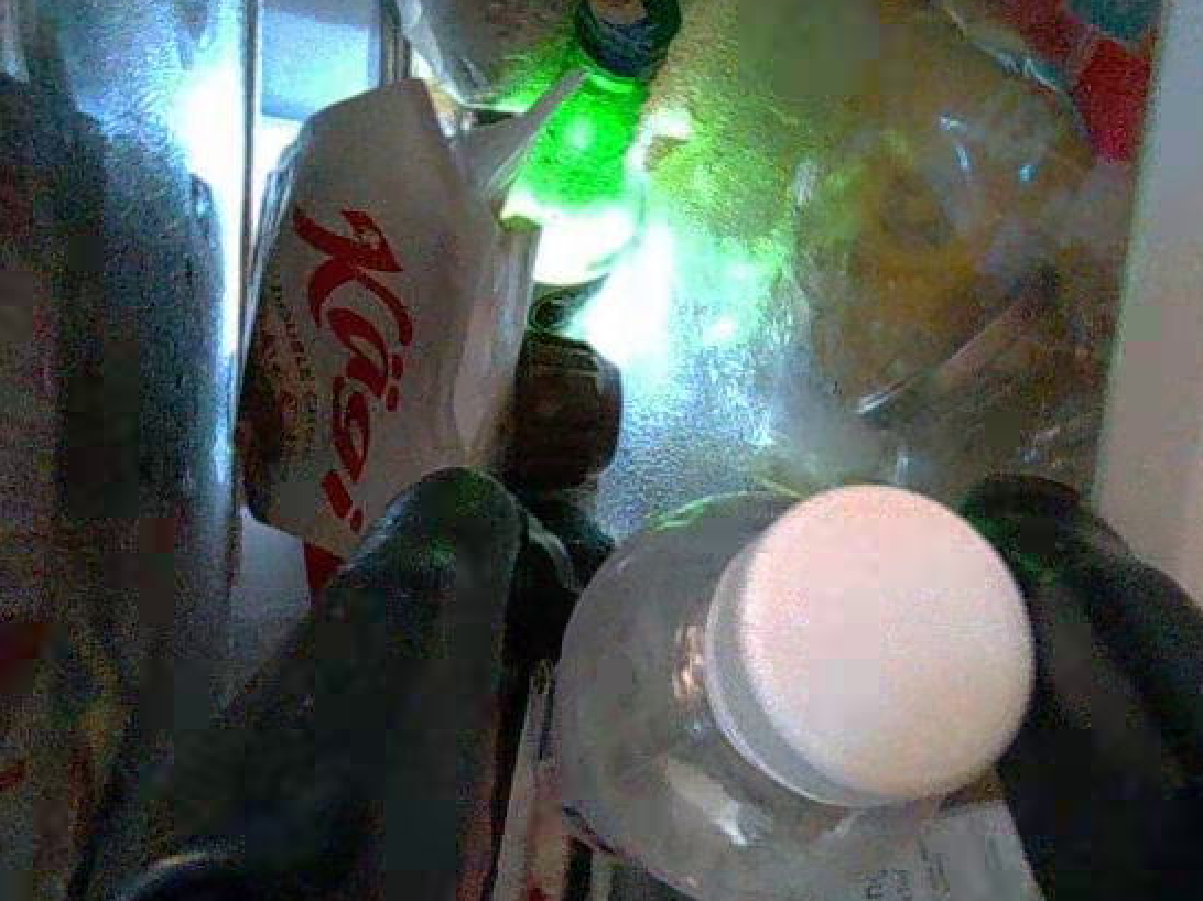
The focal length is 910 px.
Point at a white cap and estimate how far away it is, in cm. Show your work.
Position in the image: (871, 657)
Opposite edges: (706, 646), (1032, 646)
Apparent size = 1032 − 706 = 326 px
Physical size ≈ 2.8 cm
Depth = focal length × physical size / apparent size = 910 × 2.8 / 326 = 7.8 cm
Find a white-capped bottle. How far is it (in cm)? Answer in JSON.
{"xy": [787, 675], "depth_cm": 7.3}
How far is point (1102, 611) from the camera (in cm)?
7.6
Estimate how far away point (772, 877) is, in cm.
9.9
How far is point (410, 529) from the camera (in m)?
0.084
